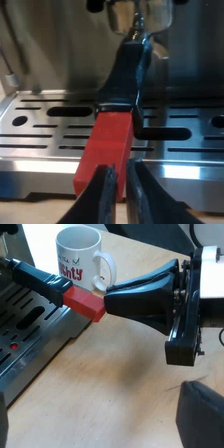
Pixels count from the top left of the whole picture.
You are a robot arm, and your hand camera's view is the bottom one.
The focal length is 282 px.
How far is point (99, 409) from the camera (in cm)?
38.6
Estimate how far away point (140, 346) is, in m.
0.457
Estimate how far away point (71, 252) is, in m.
0.475
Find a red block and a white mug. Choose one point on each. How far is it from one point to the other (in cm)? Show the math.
Red block: pixel (85, 304), depth ≈ 29.4 cm
White mug: pixel (80, 256), depth ≈ 48.0 cm
Difference across the image ≈ 10.6 cm
Depth difference = 48.0 - 29.4 = 18.6 cm
Distance = √(difference across the image² + depth difference²) = √(10.6² + 18.6²) = 21.4 cm
